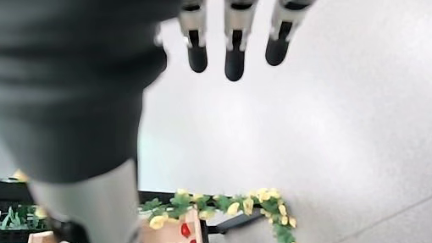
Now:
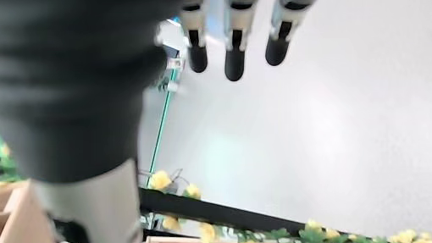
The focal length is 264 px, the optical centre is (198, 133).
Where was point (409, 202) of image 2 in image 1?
[265, 166]
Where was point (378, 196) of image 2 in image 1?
[247, 164]
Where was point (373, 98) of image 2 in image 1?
[242, 86]
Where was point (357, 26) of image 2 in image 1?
hidden
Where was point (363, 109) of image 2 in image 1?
[235, 96]
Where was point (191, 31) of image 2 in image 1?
on the gripper
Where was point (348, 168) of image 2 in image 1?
[227, 145]
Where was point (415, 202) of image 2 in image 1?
[269, 165]
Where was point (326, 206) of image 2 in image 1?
[214, 180]
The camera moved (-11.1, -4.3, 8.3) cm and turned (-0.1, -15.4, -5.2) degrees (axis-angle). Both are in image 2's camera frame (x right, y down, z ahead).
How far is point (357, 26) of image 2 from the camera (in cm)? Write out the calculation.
Same point in image 1: hidden, so can't triangulate
Depth ~ 99.1 cm
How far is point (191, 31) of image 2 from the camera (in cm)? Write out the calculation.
Same point in image 1: it moves with the camera, so can't triangulate
Depth ~ 16.1 cm
